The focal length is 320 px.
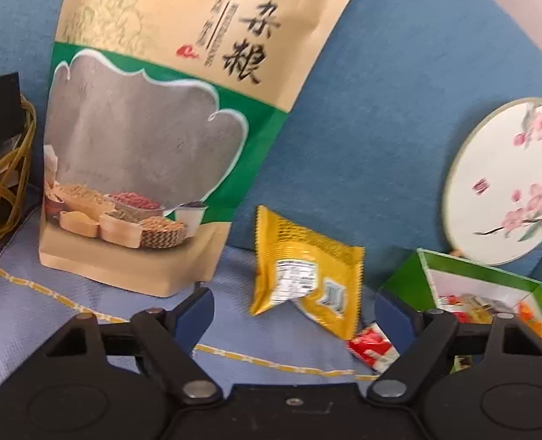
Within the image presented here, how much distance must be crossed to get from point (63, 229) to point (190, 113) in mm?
110

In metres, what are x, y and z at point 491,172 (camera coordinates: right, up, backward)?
(0.209, 0.046, -0.255)

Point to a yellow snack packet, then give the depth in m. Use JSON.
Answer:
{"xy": [307, 268], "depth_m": 0.235}

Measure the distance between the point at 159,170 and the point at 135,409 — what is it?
0.477 feet

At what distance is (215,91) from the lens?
0.169m

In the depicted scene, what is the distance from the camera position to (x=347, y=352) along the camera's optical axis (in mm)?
247

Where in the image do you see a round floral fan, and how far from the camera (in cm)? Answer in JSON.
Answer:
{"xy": [511, 182], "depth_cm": 25.9}

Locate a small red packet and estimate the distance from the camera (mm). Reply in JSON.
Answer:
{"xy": [372, 348], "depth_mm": 242}

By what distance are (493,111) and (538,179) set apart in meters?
0.107

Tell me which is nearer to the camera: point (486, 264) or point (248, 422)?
point (248, 422)

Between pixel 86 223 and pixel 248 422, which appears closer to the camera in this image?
pixel 248 422

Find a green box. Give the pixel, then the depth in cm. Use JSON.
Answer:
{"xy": [480, 268], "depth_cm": 30.8}

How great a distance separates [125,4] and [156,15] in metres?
0.021

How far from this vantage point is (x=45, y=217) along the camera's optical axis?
0.177 meters

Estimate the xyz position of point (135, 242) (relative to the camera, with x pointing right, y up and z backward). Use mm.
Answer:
(-85, -14, -190)

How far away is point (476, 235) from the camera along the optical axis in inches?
11.53

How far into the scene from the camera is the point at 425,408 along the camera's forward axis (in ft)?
0.165

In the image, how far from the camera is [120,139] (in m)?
0.162

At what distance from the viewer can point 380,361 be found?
0.792 feet

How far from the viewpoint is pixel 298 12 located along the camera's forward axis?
0.163 meters

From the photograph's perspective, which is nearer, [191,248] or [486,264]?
[191,248]
